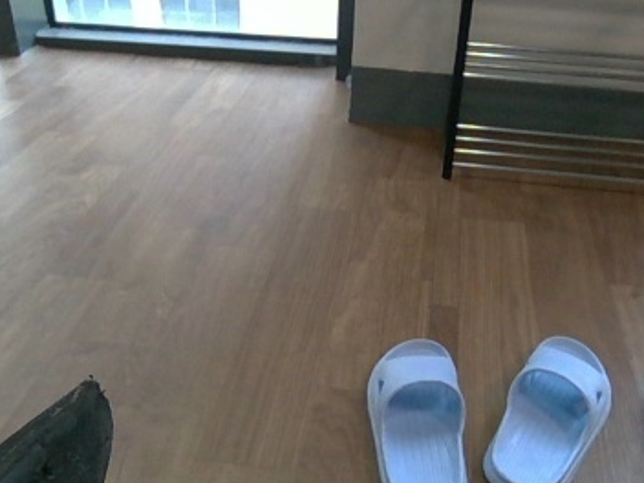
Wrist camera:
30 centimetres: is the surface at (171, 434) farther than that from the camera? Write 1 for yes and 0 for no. 1
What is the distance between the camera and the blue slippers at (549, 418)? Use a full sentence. The blue slippers at (549, 418) lies at roughly 76.4 centimetres from the camera.
